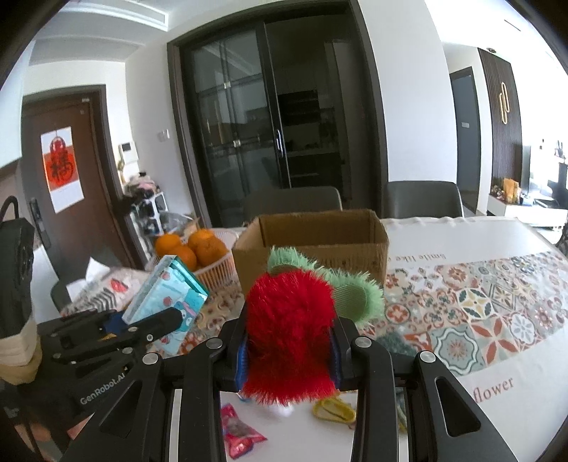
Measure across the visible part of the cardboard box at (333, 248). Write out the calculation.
True span ≈ 22.2 cm
Endpoints: (233, 256), (388, 244)
Span in pixels = √((388 - 233)² + (256 - 244)²) = 155 px
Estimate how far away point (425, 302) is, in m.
0.350
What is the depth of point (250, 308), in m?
0.096
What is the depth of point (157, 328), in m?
0.124
